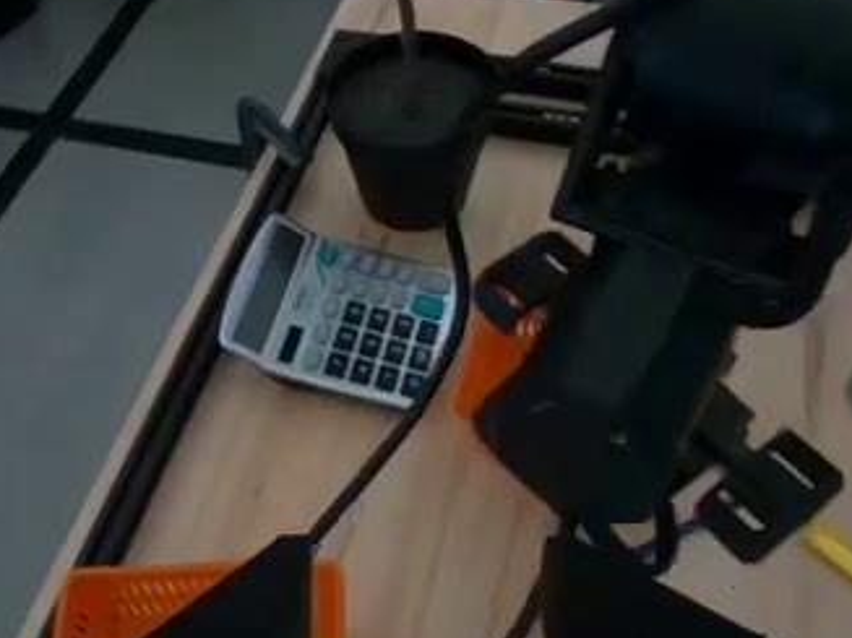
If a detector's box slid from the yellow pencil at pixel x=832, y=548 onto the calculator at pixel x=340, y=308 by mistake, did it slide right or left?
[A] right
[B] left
B

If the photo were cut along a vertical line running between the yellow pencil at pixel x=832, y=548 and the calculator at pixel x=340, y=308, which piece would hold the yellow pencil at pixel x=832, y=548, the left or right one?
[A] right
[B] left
A

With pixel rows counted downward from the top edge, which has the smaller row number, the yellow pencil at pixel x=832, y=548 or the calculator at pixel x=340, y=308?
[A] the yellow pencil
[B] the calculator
B

